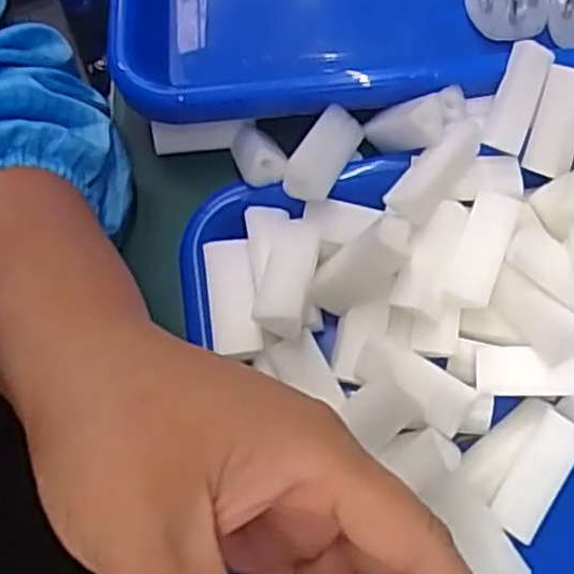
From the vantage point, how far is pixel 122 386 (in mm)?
209

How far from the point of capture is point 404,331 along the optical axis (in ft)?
0.974

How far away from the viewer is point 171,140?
0.344 m

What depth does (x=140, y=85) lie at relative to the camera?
0.323 m

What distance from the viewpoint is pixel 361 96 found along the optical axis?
31.5cm

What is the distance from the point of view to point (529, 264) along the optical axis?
0.275 meters

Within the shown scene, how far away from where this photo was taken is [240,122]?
331 mm

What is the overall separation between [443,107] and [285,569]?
0.582ft

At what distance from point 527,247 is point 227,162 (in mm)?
147

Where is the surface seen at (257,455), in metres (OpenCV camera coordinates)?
(-0.006, 0.040, 0.197)

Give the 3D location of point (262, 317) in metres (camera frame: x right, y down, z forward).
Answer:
(-0.008, 0.010, 0.279)

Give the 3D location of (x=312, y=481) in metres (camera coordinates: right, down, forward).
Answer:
(0.007, 0.047, 0.196)

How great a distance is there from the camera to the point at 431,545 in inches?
7.53

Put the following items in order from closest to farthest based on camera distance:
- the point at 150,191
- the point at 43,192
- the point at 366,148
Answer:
the point at 43,192
the point at 366,148
the point at 150,191

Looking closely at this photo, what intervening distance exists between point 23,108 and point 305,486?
0.617 feet

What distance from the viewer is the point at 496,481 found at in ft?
0.922

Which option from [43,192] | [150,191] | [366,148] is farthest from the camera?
[150,191]

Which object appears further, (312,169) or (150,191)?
(150,191)

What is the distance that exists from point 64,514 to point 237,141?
188 mm

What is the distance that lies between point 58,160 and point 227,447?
15.9 centimetres

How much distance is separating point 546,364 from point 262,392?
0.121m

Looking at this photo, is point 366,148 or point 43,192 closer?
point 43,192
